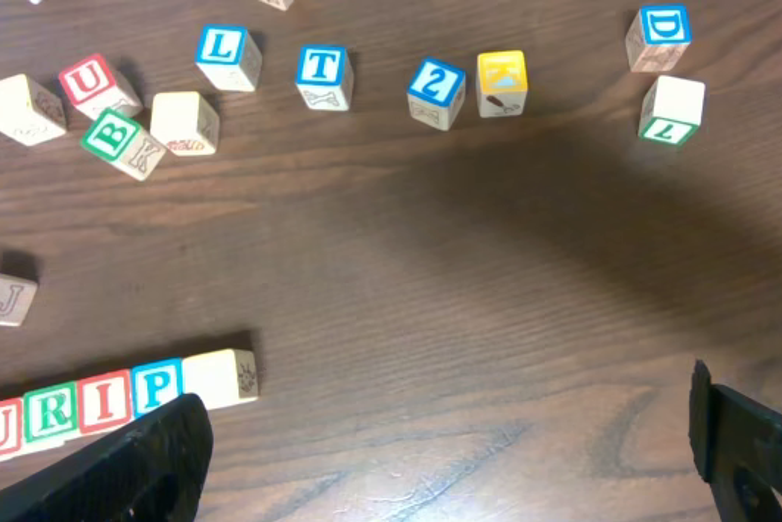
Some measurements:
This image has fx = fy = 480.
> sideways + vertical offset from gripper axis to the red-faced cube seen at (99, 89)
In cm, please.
23.0 centimetres to the left, 4.6 centimetres up
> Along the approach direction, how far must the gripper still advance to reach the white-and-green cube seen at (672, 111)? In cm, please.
24.2 centimetres
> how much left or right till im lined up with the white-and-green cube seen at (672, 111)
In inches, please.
5.6 inches to the right
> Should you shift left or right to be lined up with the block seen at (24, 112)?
left
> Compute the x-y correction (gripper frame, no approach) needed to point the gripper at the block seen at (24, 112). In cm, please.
27.8 centimetres to the left, 3.2 centimetres up
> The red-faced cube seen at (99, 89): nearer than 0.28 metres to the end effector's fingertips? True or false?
false
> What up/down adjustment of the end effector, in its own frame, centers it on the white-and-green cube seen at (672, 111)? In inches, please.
1.3 inches up
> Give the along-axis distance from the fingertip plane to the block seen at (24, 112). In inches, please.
9.8 inches
